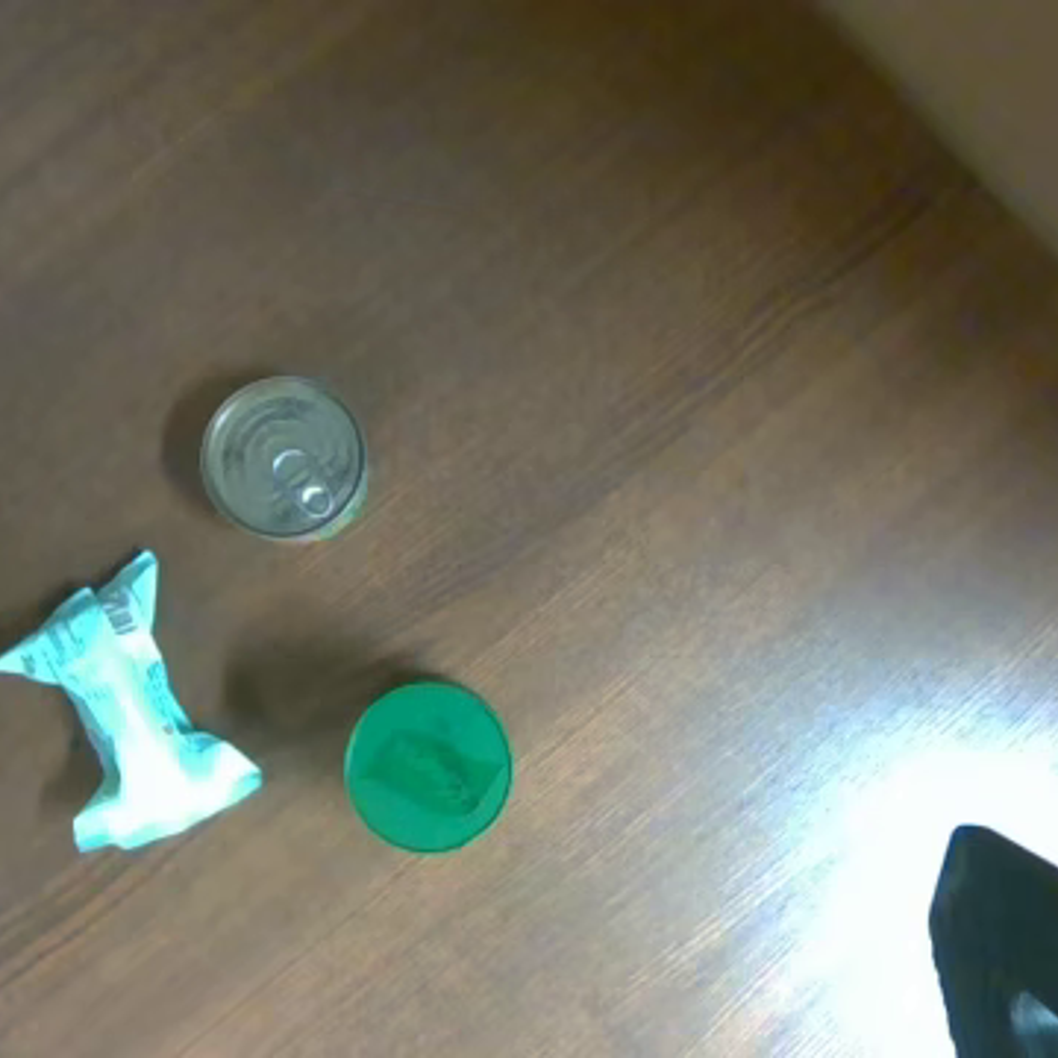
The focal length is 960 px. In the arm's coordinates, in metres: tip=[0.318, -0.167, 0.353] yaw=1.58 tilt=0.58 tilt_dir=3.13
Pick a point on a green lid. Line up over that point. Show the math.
Green lid: at (433, 759)
Going straight down, the gripper lands at: (444, 727)
Error right in the picture ≈ -0.004 m
Error up in the picture ≈ -0.013 m
Picture right, in the arm's axes = (cos(yaw), sin(yaw)) = (cos(1.58), sin(1.58)) = (-0.009, 1.000)
Picture up, in the arm's axes = (-sin(yaw), cos(yaw)) = (-1.000, -0.009)
Move = error right × picture right + error up × picture up = -0.004 × (-0.009, 1.000) + (-0.013) × (-1.000, -0.009) = (0.013, -0.004) m
New position = tip + move = (0.318, -0.167) + (0.013, -0.004) = (0.331, -0.171) m
Distance to move = √(0.013² + (-0.004)²) = 0.014 m
Lined up to begin with (within 0.02 m)? 0.014 < 0.02, so yes
